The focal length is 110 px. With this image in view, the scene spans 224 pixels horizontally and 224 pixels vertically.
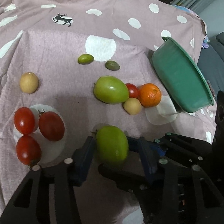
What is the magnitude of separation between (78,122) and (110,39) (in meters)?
0.19

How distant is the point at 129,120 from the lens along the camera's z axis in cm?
17.7

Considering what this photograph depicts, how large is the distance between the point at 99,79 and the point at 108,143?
0.09 m

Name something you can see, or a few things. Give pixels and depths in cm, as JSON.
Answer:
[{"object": "green fruit", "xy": [112, 146], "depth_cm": 11.1}, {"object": "tilted green basin", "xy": [178, 80], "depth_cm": 18.3}, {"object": "pink dotted cloth", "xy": [52, 50], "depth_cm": 16.0}]

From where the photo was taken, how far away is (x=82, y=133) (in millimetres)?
135

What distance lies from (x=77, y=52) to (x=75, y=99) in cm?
10.2

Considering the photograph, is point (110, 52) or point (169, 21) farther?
point (169, 21)

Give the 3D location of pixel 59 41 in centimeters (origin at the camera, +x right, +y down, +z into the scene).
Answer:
(-9.8, -12.8, 16.3)

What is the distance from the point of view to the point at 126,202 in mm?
107

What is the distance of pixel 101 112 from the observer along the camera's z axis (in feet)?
0.53

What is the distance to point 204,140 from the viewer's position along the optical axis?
0.934 feet

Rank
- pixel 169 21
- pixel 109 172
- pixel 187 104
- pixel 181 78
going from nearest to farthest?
pixel 109 172 → pixel 181 78 → pixel 187 104 → pixel 169 21

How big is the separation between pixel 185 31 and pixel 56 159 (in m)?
0.80

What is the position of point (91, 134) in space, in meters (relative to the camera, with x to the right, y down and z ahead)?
(-0.025, 0.028, 0.140)

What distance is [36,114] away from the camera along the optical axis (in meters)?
0.12

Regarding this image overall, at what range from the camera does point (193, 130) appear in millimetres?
201

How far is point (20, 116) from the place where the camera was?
0.290 ft

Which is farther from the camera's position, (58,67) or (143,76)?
(143,76)
